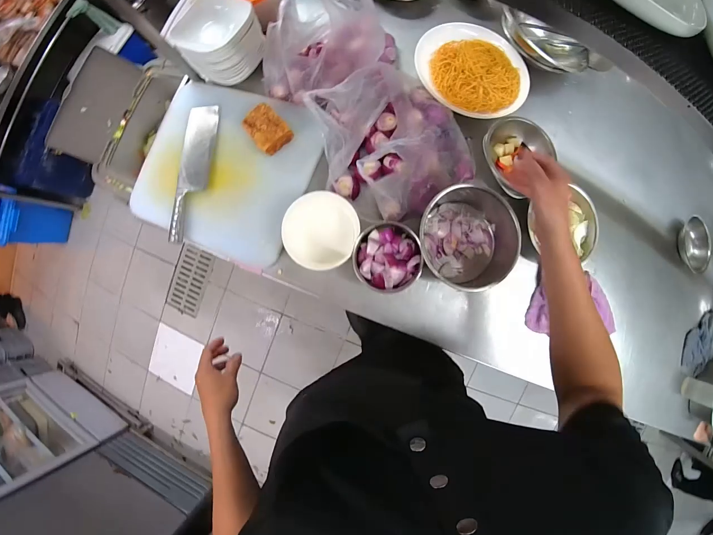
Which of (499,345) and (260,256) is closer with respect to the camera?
(260,256)

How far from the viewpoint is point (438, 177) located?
1.993 ft

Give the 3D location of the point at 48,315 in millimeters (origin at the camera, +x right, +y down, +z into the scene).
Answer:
(-2154, 323, 1679)

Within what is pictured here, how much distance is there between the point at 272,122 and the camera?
606 millimetres

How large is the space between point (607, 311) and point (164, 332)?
190.3cm

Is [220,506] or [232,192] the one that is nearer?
[220,506]

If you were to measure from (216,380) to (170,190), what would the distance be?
41.7cm

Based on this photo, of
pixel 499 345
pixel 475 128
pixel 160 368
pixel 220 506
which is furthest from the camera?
pixel 160 368

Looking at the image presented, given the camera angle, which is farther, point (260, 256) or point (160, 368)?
point (160, 368)

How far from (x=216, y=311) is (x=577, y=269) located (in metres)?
1.58

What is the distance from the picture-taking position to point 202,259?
1629 mm

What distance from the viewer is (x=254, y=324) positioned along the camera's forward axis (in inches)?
63.09

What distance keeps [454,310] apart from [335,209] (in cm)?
30.5

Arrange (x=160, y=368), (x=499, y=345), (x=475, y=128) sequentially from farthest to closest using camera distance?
(x=160, y=368), (x=499, y=345), (x=475, y=128)

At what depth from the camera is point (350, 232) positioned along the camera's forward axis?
663 mm

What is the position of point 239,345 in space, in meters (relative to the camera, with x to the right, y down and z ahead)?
(-0.574, 0.388, 1.607)

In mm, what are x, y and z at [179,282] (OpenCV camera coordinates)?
(-921, 76, 1638)

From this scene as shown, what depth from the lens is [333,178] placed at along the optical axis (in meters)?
0.63

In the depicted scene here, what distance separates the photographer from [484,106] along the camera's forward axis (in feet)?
2.05

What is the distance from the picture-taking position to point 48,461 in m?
0.87

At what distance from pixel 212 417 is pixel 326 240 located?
1.234 feet

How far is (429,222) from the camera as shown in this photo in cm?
66.6

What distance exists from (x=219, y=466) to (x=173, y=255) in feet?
4.86
